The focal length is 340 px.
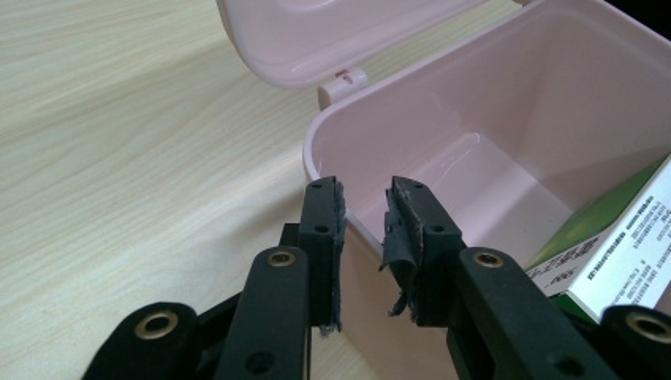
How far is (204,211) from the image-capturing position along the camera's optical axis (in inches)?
9.27

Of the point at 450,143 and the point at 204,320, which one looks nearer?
the point at 204,320

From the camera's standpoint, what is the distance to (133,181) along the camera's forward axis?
0.24 metres

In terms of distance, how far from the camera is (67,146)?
245 millimetres

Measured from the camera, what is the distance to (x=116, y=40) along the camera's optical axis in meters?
0.30

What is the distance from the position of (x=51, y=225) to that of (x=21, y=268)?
28 millimetres

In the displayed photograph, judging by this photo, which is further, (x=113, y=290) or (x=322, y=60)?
(x=113, y=290)

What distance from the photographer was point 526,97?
10.15 inches

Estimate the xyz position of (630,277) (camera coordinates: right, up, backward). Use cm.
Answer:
(12.7, -3.8, -14.7)

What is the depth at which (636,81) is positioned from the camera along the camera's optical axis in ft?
0.67

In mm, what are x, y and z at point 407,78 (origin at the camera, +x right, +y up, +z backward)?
(30, 47, -145)

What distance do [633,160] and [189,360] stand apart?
28.3 cm

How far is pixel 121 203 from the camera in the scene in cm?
23.0

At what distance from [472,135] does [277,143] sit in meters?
0.17

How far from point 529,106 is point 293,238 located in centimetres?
24.7

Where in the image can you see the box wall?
[443, 119]

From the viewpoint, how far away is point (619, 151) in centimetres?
22.9
